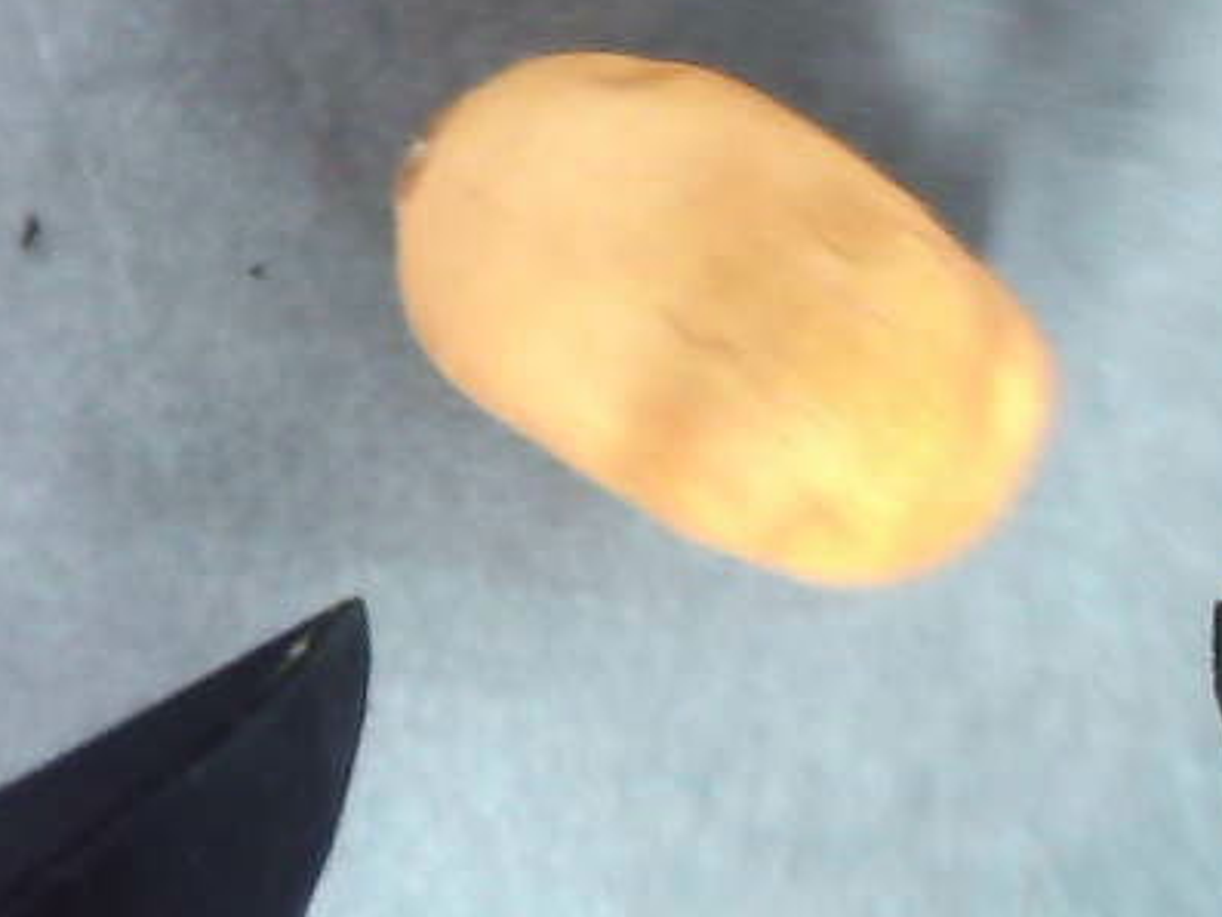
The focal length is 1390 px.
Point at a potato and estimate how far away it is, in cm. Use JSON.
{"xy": [718, 312], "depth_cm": 16.8}
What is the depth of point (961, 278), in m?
0.184
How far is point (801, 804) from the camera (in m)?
0.237
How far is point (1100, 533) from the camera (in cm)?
25.5
